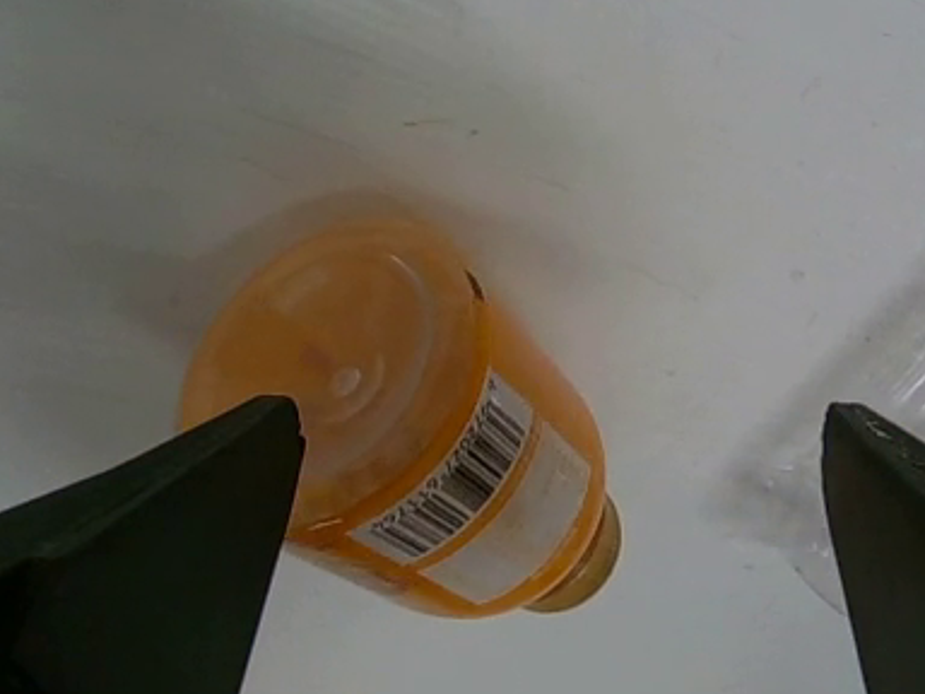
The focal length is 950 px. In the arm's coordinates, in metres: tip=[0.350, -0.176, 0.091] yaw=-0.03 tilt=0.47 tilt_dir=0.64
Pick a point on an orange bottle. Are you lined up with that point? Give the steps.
Orange bottle: at (454, 475)
Spot straight below the gripper: (461, 251)
Error right in the image ≈ -0.014 m
Error up in the image ≈ -0.019 m
Image right, in the arm's axes = (cos(yaw), sin(yaw)) = (cos(-0.03), sin(-0.03)) = (1.000, -0.030)
Image up, in the arm's axes = (-sin(yaw), cos(yaw)) = (0.030, 1.000)
Move = error right · image right + error up · image up = -0.014 · (1.000, -0.030) + (-0.019) · (0.030, 1.000) = (-0.015, -0.019) m
Goal = tip + move = (0.350, -0.176) + (-0.015, -0.019) = (0.335, -0.195) m
Length of the move = √((-0.015)² + (-0.019)²) = 0.024 m
Lined up (within 0.02 m)? 0.024 ≥ 0.02, so no
